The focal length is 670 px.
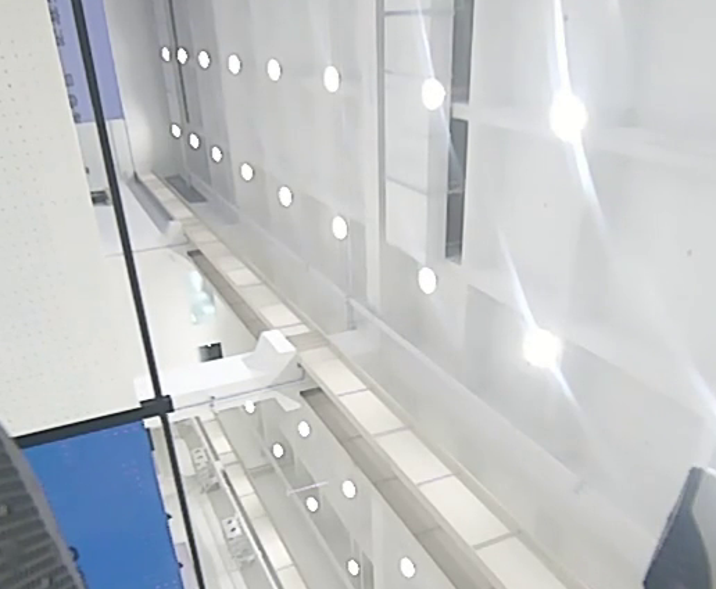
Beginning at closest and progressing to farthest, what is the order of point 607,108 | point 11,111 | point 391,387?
1. point 11,111
2. point 607,108
3. point 391,387

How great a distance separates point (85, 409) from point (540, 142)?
3.955 meters

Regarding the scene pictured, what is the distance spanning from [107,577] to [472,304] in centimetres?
419.5

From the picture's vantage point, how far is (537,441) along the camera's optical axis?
5667mm

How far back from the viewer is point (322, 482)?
761.8cm

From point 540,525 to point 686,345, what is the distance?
6.694ft

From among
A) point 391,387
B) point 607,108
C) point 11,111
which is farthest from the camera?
point 391,387

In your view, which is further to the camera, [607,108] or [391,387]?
[391,387]

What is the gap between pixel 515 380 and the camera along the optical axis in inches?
229.38

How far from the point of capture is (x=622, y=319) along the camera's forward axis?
484.1cm

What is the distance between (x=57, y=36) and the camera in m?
2.095

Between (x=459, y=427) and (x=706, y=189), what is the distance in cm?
301.1

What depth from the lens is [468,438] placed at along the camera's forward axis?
20.236ft

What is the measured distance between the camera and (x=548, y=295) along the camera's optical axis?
5.398 metres

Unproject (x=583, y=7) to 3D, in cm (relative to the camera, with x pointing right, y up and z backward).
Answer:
(142.8, 180.1, -465.6)

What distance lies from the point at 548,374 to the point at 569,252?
101.4cm

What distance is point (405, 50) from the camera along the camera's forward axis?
619.7 cm

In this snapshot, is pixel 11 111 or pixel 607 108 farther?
pixel 607 108

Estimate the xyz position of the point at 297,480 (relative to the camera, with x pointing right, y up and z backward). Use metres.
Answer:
(-0.736, -2.283, -8.025)

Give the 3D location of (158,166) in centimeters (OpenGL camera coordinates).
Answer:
(-286.2, 181.3, -1006.6)

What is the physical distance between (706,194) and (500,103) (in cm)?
183.6

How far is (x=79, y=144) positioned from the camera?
217.6 centimetres
